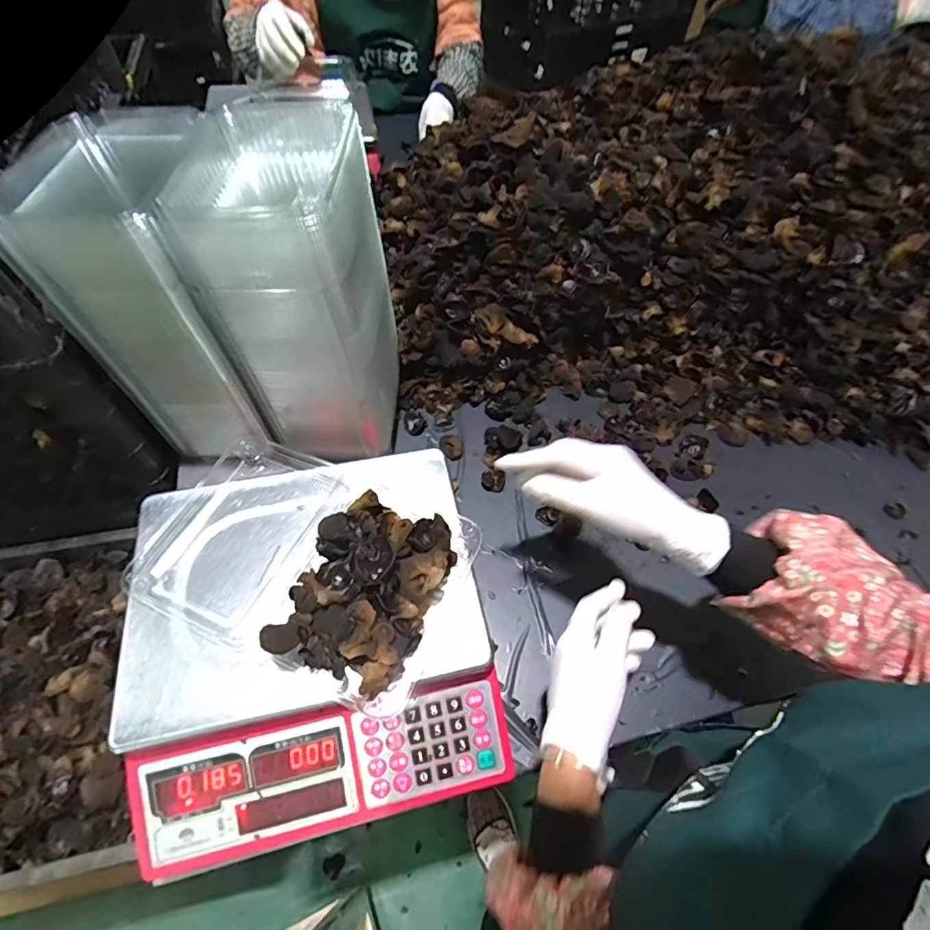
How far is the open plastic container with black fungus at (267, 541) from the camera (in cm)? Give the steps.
Endpoints: (121, 638), (489, 640)
Physical span ≈ 31.9 cm
Apparent span = √((489 − 121)² + (640 − 638)²) = 368 px
Focal length ≈ 500 px
Depth = focal length × physical span ÷ apparent span = 500 × 31.9 ÷ 368 = 43.3 cm
